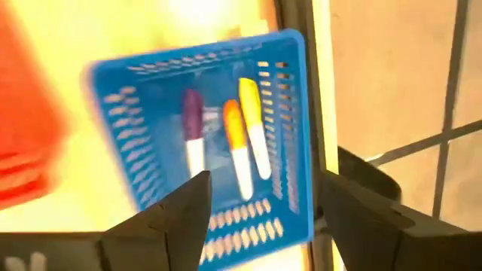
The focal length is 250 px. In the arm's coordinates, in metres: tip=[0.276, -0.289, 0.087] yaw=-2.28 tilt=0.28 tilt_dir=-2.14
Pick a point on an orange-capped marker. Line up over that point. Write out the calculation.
Orange-capped marker: at (233, 119)
Where the gripper would land: (224, 125)
Error right in the picture ≈ 0.007 m
Error up in the picture ≈ 0.005 m
Picture right, in the arm's axes = (cos(yaw), sin(yaw)) = (cos(-2.28), sin(-2.28)) = (-0.651, -0.759)
Picture up, in the arm's axes = (-sin(yaw), cos(yaw)) = (0.759, -0.651)
Move = error right × picture right + error up × picture up = 0.007 × (-0.651, -0.759) + 0.005 × (0.759, -0.651) = (-0.001, -0.009) m
Target = tip + move = (0.276, -0.289) + (-0.001, -0.009) = (0.275, -0.298) m
Length of the move = √((-0.001)² + (-0.009)²) = 0.009 m
Lined up already (within 0.02 m)? 0.009 < 0.02, so yes
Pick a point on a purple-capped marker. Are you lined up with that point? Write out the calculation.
Purple-capped marker: at (193, 98)
Where the gripper would land: (224, 125)
Error right in the picture ≈ -0.022 m
Error up in the picture ≈ 0.022 m
Picture right, in the arm's axes = (cos(yaw), sin(yaw)) = (cos(-2.28), sin(-2.28)) = (-0.651, -0.759)
Picture up, in the arm's axes = (-sin(yaw), cos(yaw)) = (0.759, -0.651)
Move = error right × picture right + error up × picture up = -0.022 × (-0.651, -0.759) + 0.022 × (0.759, -0.651) = (0.031, 0.002) m
Target = tip + move = (0.276, -0.289) + (0.031, 0.002) = (0.307, -0.287) m
Length of the move = √(0.031² + 0.002²) = 0.031 m
Lined up (within 0.02 m)? 0.031 ≥ 0.02, so no
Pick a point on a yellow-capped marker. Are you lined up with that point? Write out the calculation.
Yellow-capped marker: at (248, 86)
Where the gripper would land: (224, 125)
Error right in the picture ≈ 0.019 m
Error up in the picture ≈ 0.030 m
Picture right, in the arm's axes = (cos(yaw), sin(yaw)) = (cos(-2.28), sin(-2.28)) = (-0.651, -0.759)
Picture up, in the arm's axes = (-sin(yaw), cos(yaw)) = (0.759, -0.651)
Move = error right × picture right + error up × picture up = 0.019 × (-0.651, -0.759) + 0.030 × (0.759, -0.651) = (0.010, -0.034) m
Target = tip + move = (0.276, -0.289) + (0.010, -0.034) = (0.286, -0.323) m
Length of the move = √(0.010² + (-0.034)²) = 0.035 m
Lined up (within 0.02 m)? 0.035 ≥ 0.02, so no
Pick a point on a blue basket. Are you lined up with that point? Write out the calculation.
Blue basket: at (143, 82)
Where the gripper would land: (224, 125)
Error right in the picture ≈ -0.055 m
Error up in the picture ≈ 0.035 m
Picture right, in the arm's axes = (cos(yaw), sin(yaw)) = (cos(-2.28), sin(-2.28)) = (-0.651, -0.759)
Picture up, in the arm's axes = (-sin(yaw), cos(yaw)) = (0.759, -0.651)
Move = error right × picture right + error up × picture up = -0.055 × (-0.651, -0.759) + 0.035 × (0.759, -0.651) = (0.062, 0.019) m
Target = tip + move = (0.276, -0.289) + (0.062, 0.019) = (0.338, -0.270) m
Length of the move = √(0.062² + 0.019²) = 0.065 m
Lined up (within 0.02 m)? 0.065 ≥ 0.02, so no
